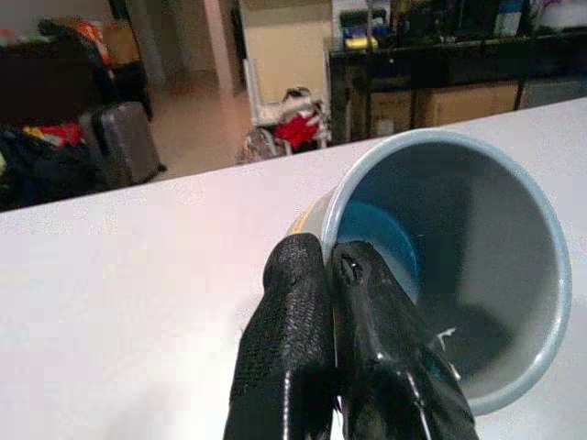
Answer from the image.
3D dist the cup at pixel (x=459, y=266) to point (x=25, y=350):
324 millimeters.
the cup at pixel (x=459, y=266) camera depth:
137 millimeters.
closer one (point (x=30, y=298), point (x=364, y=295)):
Point (x=364, y=295).
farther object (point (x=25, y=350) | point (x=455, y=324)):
Point (x=25, y=350).
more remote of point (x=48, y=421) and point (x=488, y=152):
Point (x=48, y=421).
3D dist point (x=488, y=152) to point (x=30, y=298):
396 millimeters.
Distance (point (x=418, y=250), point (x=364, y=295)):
96 millimeters.
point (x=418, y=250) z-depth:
157 millimeters.
